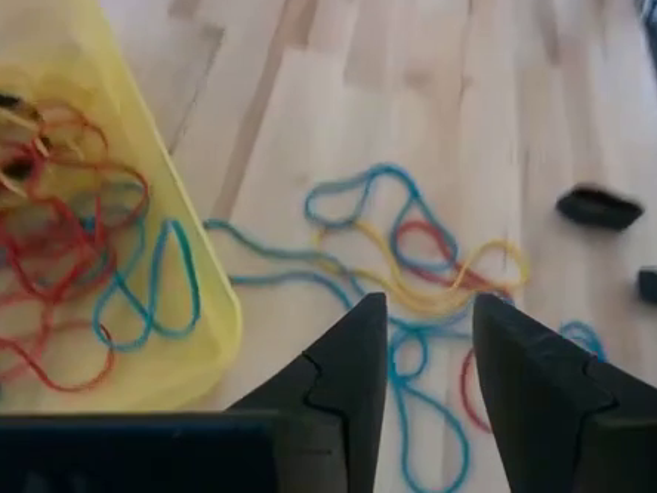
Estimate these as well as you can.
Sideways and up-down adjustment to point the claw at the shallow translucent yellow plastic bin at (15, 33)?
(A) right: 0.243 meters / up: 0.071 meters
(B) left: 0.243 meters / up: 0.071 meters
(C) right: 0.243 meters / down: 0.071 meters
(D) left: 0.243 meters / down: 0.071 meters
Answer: B
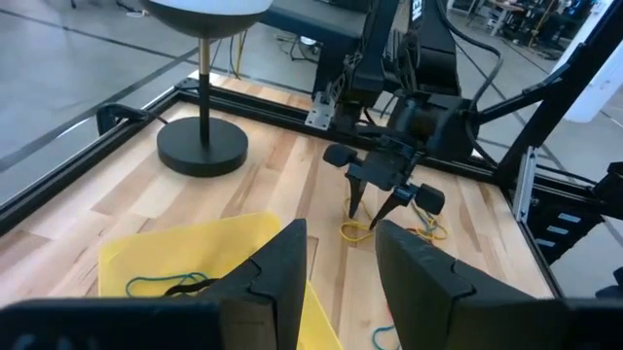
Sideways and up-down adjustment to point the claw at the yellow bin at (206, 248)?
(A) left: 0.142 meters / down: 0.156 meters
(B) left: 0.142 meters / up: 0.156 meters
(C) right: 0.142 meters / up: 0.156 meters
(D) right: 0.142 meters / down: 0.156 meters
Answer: A
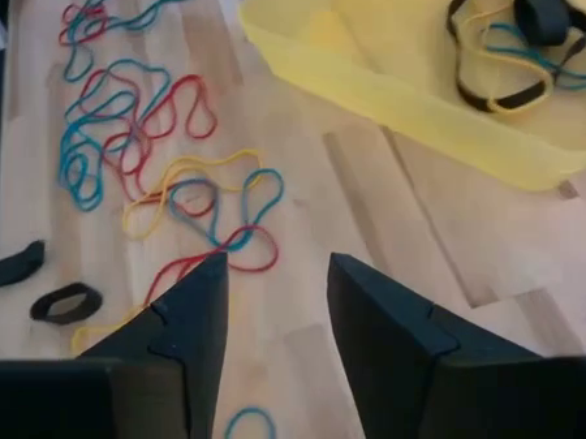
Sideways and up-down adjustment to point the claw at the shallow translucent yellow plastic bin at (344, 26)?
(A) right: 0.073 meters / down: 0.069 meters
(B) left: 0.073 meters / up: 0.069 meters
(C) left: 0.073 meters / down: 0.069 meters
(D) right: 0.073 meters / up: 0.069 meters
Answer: D
